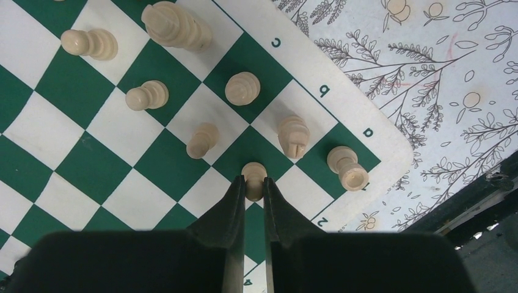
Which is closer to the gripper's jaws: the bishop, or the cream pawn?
Of the bishop and the cream pawn, the fingers are closer to the cream pawn.
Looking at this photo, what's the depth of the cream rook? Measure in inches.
The cream rook has a depth from the camera of 5.3 inches.
